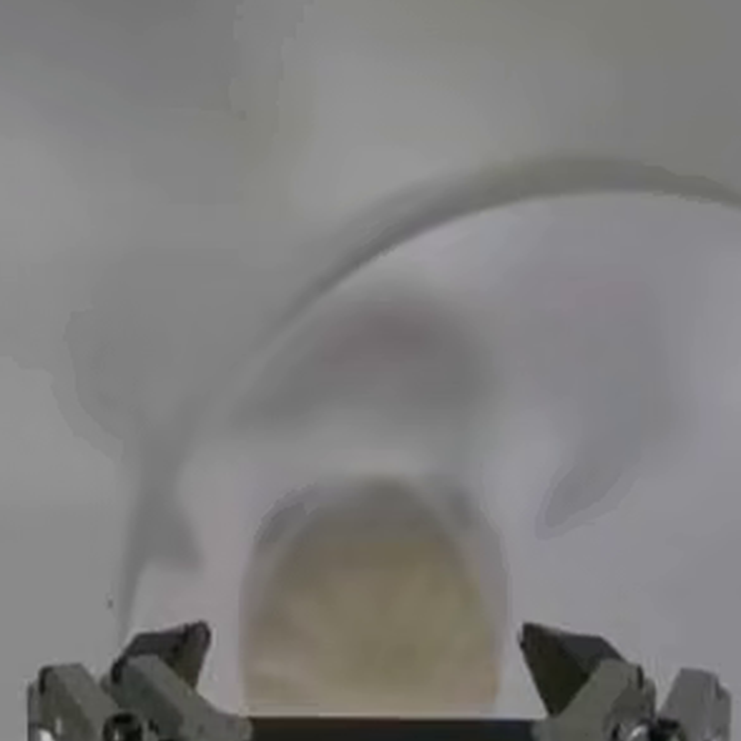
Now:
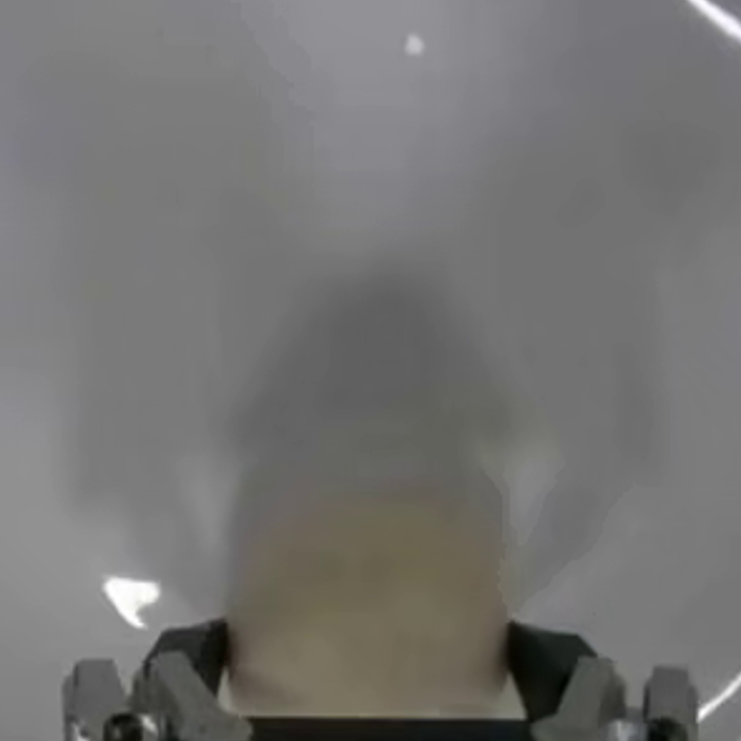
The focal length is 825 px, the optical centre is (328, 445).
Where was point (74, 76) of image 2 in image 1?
[419, 443]
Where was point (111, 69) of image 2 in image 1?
[449, 438]
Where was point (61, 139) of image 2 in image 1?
[403, 492]
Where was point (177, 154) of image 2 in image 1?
[496, 508]
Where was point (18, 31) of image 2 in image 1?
[381, 408]
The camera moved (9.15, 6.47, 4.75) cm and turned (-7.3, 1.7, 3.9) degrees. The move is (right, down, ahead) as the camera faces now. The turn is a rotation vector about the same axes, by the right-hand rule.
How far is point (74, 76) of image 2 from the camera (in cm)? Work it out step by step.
Same point in image 1: (419, 443)
Lens distortion: small
Without the rotation = (419, 443) rotated by (7.3, -1.7, -3.9) degrees = (391, 332)
Parallax in x = 391 - 74 = 317 px
Pixels from centre = 391 - 328 = 63 px
Depth = (focal length · move right - pixels from centre · move ahead) / parallax = (825 · 9.15 - 63 · 4.75) / 317 = (7548.75 - 299.25) / 317 = 7249.5 / 317 = 22.9 cm
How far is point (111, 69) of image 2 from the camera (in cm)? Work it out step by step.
Same point in image 1: (449, 438)
Lens distortion: small
Without the rotation = (449, 438) rotated by (7.3, -1.7, -3.9) degrees = (421, 325)
Parallax in x = 421 - 111 = 310 px
Pixels from centre = 421 - 328 = 93 px
Depth = (focal length · move right - pixels from centre · move ahead) / parallax = (825 · 9.15 - 93 · 4.75) / 310 = (7548.75 - 441.75) / 310 = 7107 / 310 = 22.9 cm
